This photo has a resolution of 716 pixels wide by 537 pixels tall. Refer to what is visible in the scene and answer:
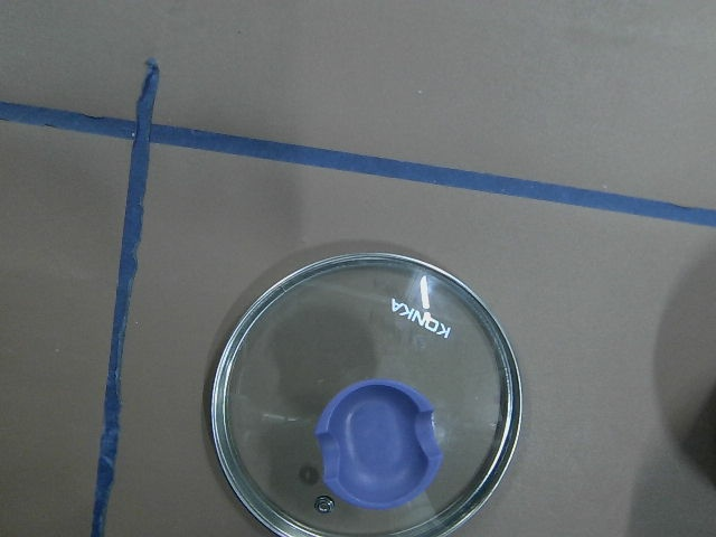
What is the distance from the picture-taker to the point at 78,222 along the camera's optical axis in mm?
277

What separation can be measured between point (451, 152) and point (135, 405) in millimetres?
223

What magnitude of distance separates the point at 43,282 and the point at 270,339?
0.408 ft

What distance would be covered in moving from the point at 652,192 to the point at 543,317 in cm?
9.6

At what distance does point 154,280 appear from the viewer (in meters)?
0.282

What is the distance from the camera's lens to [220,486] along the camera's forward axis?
29.3 cm

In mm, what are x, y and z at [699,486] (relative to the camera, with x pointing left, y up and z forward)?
(-208, -131, 315)

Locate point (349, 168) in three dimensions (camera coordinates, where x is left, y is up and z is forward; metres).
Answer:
(0.005, 0.057, 0.285)

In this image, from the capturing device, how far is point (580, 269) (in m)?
0.300

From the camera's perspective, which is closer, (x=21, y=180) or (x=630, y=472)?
(x=21, y=180)

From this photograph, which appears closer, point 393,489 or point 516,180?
point 393,489

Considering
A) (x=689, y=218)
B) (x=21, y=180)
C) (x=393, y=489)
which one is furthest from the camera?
(x=689, y=218)

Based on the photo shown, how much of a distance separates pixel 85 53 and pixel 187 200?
0.301 feet

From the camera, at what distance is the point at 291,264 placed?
0.287 metres

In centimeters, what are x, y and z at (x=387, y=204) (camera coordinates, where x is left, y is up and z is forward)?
(-1.6, 3.7, 28.8)

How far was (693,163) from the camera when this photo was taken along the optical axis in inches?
11.81

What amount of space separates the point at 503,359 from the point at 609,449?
0.086m

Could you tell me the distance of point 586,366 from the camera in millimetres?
304

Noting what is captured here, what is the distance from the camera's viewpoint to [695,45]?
295 mm

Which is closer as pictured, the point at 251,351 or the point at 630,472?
the point at 251,351

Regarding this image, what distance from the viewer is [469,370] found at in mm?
299

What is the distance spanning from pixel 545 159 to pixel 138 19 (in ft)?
0.761

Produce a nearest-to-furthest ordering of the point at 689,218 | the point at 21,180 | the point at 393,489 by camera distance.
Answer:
the point at 393,489 → the point at 21,180 → the point at 689,218
